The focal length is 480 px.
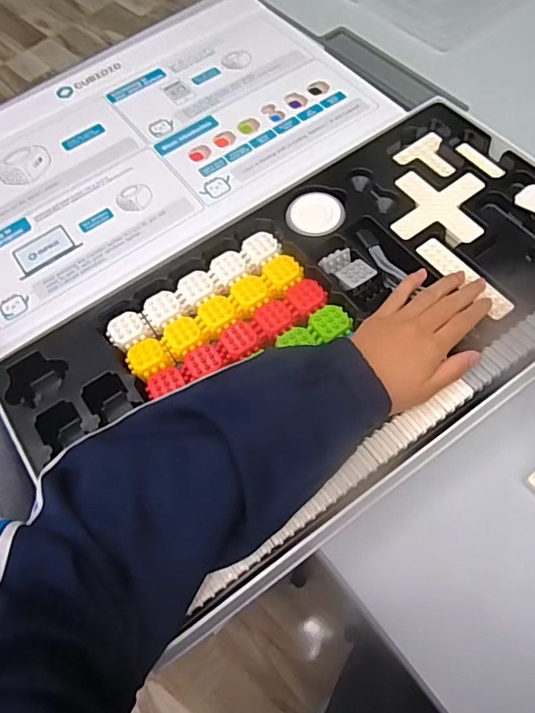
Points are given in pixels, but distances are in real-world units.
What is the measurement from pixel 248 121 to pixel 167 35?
0.24 meters

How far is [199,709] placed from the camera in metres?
0.84

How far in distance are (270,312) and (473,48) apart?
0.53m

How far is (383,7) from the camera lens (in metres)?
0.75

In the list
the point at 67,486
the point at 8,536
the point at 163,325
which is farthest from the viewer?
the point at 163,325

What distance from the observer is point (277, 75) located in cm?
67.7

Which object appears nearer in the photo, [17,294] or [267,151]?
[17,294]

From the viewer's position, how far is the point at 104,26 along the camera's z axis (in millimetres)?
2137

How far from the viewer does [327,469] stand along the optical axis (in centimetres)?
33.4

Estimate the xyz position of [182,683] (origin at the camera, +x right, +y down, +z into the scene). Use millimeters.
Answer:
(-157, 607, 856)

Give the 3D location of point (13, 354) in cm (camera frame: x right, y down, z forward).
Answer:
(-22.3, 0.1, 45.0)

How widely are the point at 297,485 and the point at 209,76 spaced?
1.978ft

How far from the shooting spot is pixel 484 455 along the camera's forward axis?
390mm

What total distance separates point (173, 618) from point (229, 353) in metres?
0.22

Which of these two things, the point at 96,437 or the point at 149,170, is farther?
the point at 149,170

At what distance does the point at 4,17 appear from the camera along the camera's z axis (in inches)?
86.47

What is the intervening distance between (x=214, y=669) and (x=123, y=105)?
36.83 inches

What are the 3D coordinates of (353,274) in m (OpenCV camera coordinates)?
(0.080, -0.074, 0.450)

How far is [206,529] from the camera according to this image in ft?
1.02

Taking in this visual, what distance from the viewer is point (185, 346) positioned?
17.65 inches

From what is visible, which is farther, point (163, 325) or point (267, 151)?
point (267, 151)

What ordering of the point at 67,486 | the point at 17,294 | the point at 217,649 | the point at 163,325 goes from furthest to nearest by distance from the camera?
the point at 217,649, the point at 17,294, the point at 163,325, the point at 67,486

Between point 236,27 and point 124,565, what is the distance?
2.435ft
